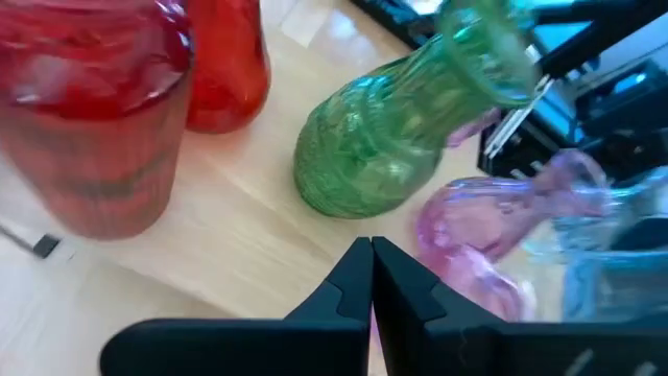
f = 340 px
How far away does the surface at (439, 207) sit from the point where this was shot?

22.1 cm.

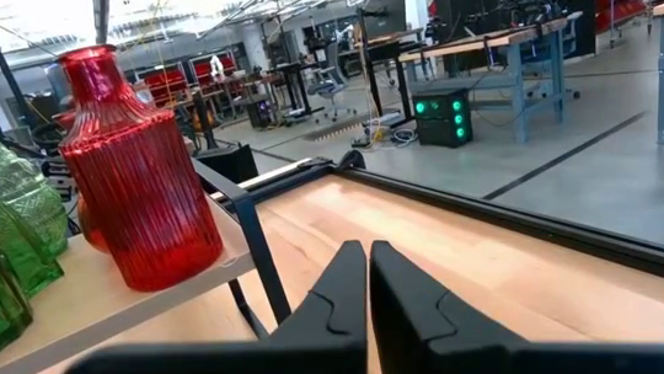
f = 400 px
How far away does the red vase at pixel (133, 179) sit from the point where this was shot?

19.5 cm.

